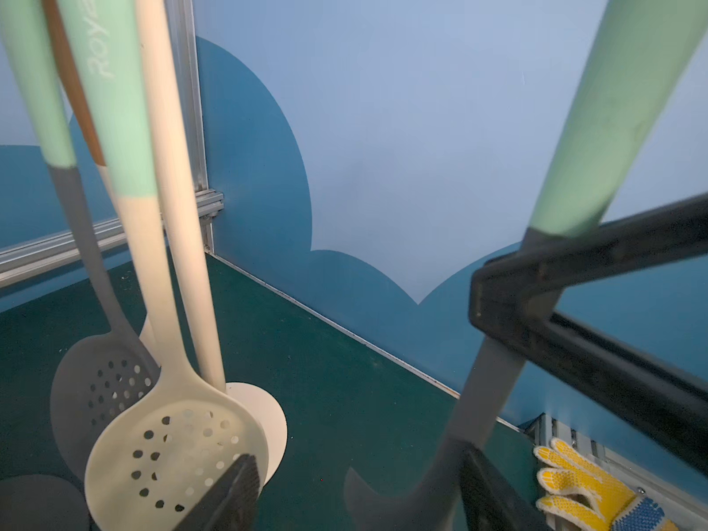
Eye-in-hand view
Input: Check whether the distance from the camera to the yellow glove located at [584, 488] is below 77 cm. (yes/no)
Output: yes
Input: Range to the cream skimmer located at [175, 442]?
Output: Estimated at 19 cm.
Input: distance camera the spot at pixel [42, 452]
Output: Its depth is about 28 cm.
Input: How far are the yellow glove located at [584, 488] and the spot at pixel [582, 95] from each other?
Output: Close to 49 cm.
